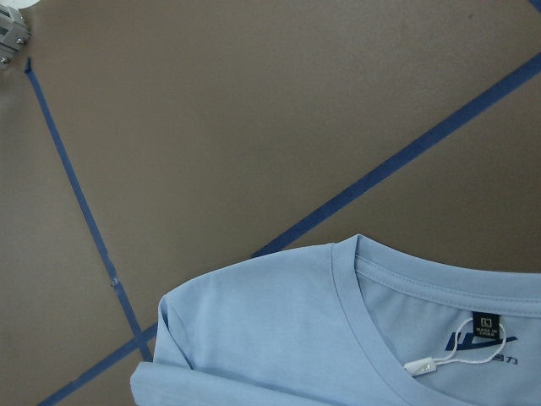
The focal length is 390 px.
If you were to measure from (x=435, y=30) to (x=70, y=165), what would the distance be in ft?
1.20

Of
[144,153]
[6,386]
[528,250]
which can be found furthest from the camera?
[6,386]

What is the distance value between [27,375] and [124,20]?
0.39 metres

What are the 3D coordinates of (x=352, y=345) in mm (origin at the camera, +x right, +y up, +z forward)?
(56, -100, 272)

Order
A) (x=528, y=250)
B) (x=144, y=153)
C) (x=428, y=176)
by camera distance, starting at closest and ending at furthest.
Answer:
(x=528, y=250), (x=428, y=176), (x=144, y=153)

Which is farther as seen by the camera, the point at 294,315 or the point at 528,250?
the point at 294,315

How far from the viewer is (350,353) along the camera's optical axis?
0.27 metres

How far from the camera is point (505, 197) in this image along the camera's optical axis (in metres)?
0.24

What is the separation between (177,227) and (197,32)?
17.8 cm

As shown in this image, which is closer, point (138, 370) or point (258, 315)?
point (258, 315)

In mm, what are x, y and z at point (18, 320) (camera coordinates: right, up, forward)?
(-280, -132, 430)

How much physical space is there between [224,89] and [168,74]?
0.218 feet

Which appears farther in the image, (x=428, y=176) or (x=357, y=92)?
(x=357, y=92)

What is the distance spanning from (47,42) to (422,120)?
426 millimetres

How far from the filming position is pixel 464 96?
0.25 metres

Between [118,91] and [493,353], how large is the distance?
38.5 centimetres

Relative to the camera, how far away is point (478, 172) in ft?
0.81

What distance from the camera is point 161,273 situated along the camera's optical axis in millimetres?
349

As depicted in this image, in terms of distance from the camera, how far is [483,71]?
25.1 centimetres

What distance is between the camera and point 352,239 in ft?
0.89

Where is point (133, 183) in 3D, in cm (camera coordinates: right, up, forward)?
(-13.1, 1.8, 37.3)

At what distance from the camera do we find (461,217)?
249 mm

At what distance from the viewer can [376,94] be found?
0.28 m
